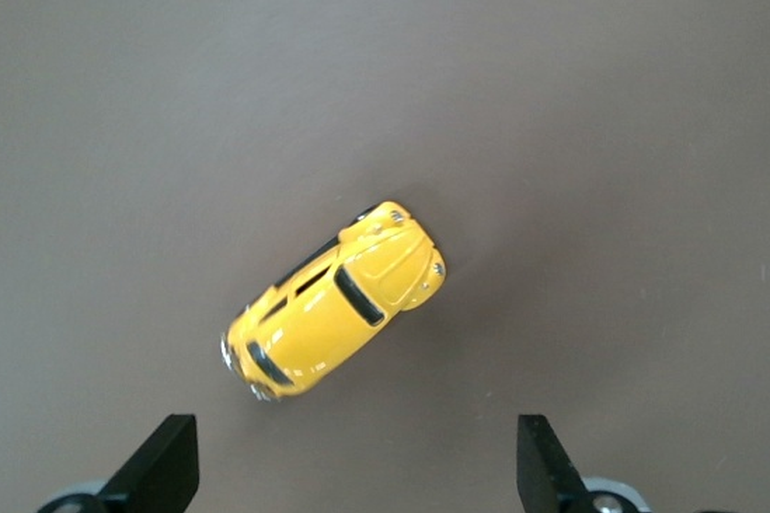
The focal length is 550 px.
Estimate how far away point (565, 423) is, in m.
0.277
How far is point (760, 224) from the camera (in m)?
0.264
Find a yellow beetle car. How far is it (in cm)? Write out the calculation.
Location: (377, 269)
Edges: (242, 378), (425, 231)
Apparent size = √((425 − 242)² + (378 − 231)²) = 235 px
Real size ≈ 10.8 cm
Depth = focal length × real size ÷ apparent size = 550 × 10.8 ÷ 235 = 25.3 cm
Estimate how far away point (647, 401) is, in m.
0.277
